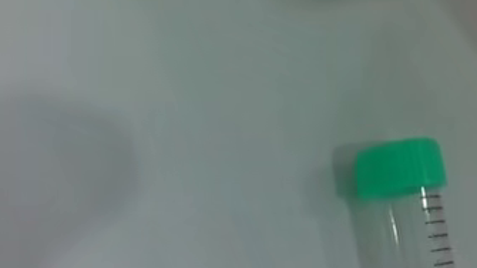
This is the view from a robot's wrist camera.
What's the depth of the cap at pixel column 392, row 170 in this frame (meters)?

About 0.188 m

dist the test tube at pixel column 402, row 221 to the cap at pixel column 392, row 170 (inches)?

About 0.6 in

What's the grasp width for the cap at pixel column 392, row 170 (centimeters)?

About 1.2 cm

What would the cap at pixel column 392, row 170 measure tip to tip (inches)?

About 0.8 in

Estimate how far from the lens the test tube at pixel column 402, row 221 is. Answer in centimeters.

About 19.5 cm

